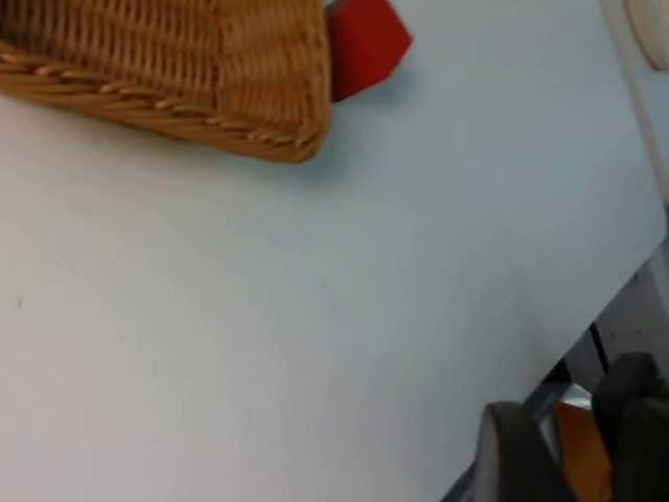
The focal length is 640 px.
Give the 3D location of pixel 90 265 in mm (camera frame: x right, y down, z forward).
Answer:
(-117, 1, 304)

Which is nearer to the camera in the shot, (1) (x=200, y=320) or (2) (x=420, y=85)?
(1) (x=200, y=320)

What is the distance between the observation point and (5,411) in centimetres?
26.7

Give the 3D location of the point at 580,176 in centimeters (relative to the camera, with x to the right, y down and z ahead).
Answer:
(25.6, -9.1, 68.2)

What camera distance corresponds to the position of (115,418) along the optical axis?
0.975 feet

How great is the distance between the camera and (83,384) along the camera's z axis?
0.951 feet

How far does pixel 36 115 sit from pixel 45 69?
0.045m

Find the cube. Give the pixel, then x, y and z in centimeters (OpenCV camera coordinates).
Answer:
(365, 43), at (1.7, -13.7, 40.3)

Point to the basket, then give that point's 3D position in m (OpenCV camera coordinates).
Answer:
[166, 109], at (-0.078, -0.070, 0.294)

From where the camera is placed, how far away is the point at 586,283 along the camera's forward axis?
64.0 cm

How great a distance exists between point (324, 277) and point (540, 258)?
269 mm

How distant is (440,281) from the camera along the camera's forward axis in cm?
48.2

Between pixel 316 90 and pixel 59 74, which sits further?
pixel 316 90

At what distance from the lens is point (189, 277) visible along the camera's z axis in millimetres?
339

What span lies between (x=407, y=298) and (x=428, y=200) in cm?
8.7

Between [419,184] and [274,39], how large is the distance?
168 millimetres

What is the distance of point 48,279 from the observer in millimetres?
290

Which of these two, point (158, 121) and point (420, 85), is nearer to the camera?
point (158, 121)

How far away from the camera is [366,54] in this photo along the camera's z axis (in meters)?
0.404
